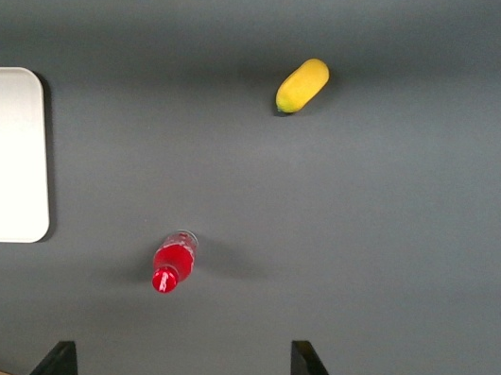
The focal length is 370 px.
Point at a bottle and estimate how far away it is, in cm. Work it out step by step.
Position in the image: (174, 257)
Edge pixels: (154, 258), (192, 265)
Size in pixels = √((192 - 154)² + (265 - 258)²) = 39 px
Physical size ≈ 4.8 cm
Distance = focal length · physical size / size in pixels = 370 · 4.8 / 39 = 45.5 cm
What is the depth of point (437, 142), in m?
0.552
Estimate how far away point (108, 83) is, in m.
0.548
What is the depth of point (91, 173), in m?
0.566
